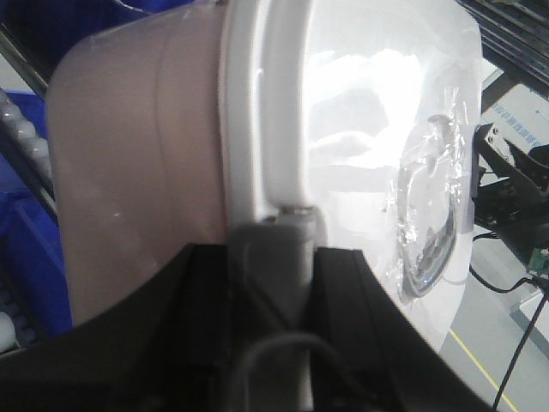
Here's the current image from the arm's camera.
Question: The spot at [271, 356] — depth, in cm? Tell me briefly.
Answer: Relative to the camera, the spot at [271, 356] sits at a depth of 10.5 centimeters.

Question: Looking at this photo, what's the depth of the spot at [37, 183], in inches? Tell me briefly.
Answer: The distance between the lens and the spot at [37, 183] is 18.2 inches.

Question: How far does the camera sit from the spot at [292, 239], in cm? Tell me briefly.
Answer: The spot at [292, 239] has a depth from the camera of 10.1 centimeters.

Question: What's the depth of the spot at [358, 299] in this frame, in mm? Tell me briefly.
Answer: Relative to the camera, the spot at [358, 299] sits at a depth of 89 millimeters.

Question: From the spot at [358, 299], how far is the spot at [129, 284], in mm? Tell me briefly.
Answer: Going straight from the spot at [358, 299] to the spot at [129, 284] covers 80 millimeters.

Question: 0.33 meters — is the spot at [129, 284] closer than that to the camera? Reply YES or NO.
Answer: YES.

